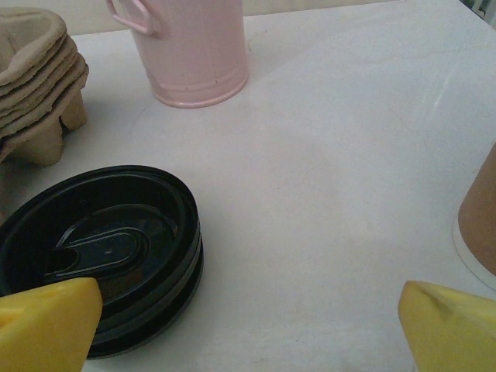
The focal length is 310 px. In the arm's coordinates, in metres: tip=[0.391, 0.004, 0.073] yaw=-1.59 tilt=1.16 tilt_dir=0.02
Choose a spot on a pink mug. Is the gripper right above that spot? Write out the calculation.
Pink mug: at (190, 40)
Spot straight below the gripper: (259, 342)
Gap right in the picture ≈ -0.044 m
Gap up in the picture ≈ 0.181 m
Picture right, in the arm's axes = (cos(yaw), sin(yaw)) = (cos(-1.59), sin(-1.59)) = (-0.019, -1.000)
Picture up, in the arm's axes = (-sin(yaw), cos(yaw)) = (1.000, -0.019)
Move = gap right × picture right + gap up × picture up = -0.044 × (-0.019, -1.000) + 0.181 × (1.000, -0.019) = (0.182, 0.041) m
Target = tip + move = (0.391, 0.004) + (0.182, 0.041) = (0.573, 0.045) m
Distance to move = √(0.182² + 0.041²) = 0.187 m
Lined up (within 0.02 m)? 0.187 ≥ 0.02, so no
